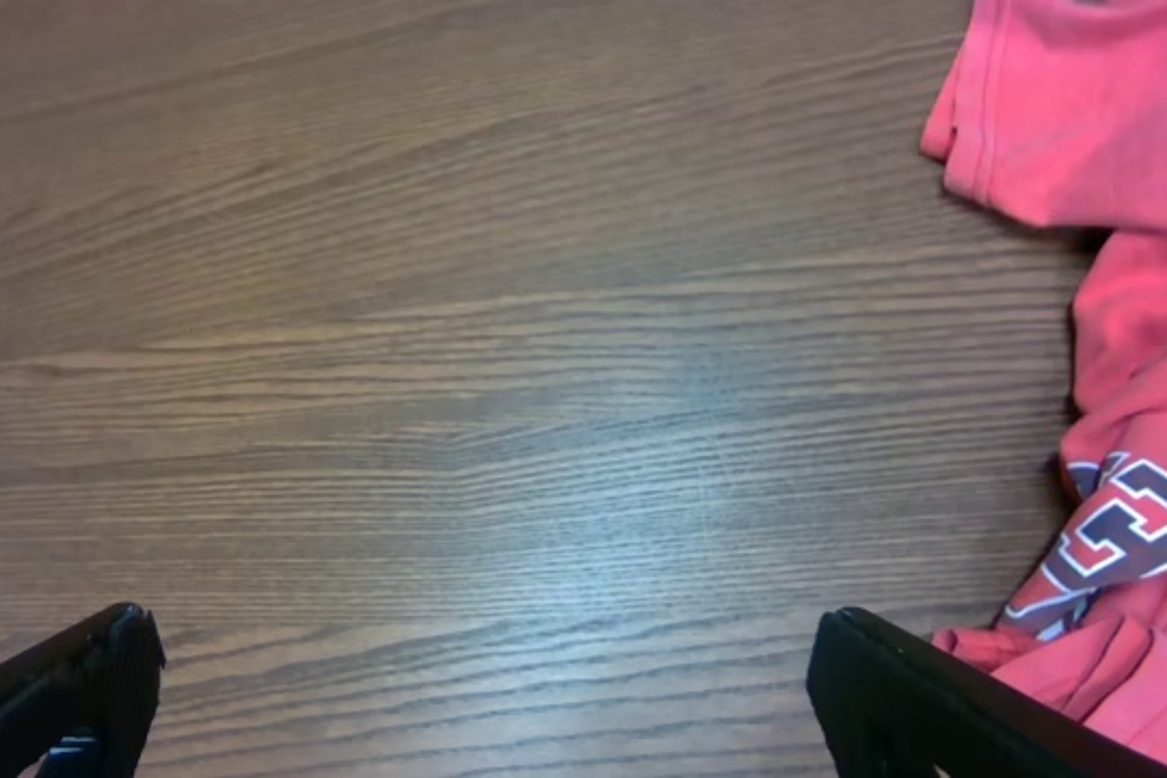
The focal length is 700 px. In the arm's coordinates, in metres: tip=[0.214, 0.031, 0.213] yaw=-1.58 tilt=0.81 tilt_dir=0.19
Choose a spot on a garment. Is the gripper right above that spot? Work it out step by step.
Garment: pixel (1055, 126)
Going straight down, the gripper lands at: (595, 650)
Error right in the picture ~ 0.226 m
Error up in the picture ~ 0.230 m
Picture right, in the arm's axes = (cos(yaw), sin(yaw)) = (cos(-1.58), sin(-1.58)) = (-0.009, -1.000)
Picture up, in the arm's axes = (-sin(yaw), cos(yaw)) = (1.000, -0.009)
Move = error right * picture right + error up * picture up = 0.226 * (-0.009, -1.000) + 0.230 * (1.000, -0.009) = (0.228, -0.228) m
Target = tip + move = (0.214, 0.031) + (0.228, -0.228) = (0.442, -0.197) m
Length of the move = sqrt(0.228**2 + (-0.228)**2) = 0.322 m
Lined up (within 0.02 m)? 0.322 >= 0.02, so no
